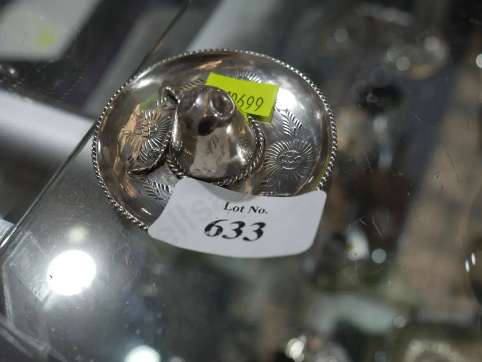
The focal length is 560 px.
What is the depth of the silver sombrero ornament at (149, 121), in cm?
16.8
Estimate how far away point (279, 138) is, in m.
0.157
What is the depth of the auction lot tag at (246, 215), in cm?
15.7
